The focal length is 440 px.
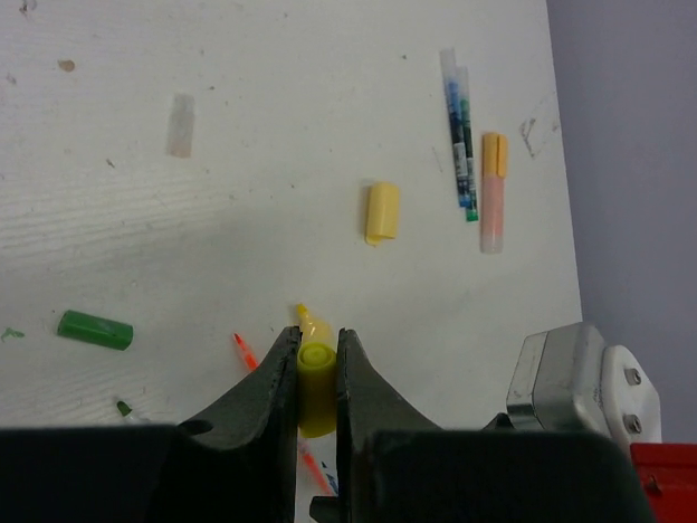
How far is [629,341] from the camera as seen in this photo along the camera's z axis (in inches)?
23.06

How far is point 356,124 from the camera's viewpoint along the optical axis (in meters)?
0.322

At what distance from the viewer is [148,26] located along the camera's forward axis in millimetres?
228

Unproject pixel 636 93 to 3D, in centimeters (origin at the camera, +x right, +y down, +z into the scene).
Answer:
(35.1, -20.5, 52.3)

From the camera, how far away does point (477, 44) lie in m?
0.428

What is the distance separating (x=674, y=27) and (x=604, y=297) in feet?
1.097

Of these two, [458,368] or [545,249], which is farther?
[545,249]

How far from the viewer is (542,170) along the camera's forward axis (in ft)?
1.675

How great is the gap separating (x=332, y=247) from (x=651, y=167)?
45.5cm

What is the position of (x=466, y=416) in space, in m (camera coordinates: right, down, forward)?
(0.110, 0.145, 0.405)

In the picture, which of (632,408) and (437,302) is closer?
(632,408)

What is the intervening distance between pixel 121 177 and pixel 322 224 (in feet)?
0.417

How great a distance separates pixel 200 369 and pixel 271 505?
0.612 ft

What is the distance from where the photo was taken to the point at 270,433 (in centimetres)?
7.1

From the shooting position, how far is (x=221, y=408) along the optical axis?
0.081m

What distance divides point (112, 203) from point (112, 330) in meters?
0.062

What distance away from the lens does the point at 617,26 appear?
1.718 ft

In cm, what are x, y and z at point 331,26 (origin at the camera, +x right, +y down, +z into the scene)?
(-1.2, -16.7, 30.8)

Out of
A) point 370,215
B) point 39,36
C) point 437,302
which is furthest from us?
point 437,302

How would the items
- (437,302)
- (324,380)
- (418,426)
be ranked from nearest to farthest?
(418,426)
(324,380)
(437,302)

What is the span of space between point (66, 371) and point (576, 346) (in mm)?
215

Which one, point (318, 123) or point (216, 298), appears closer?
point (216, 298)

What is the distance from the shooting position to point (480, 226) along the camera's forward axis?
42.3 centimetres
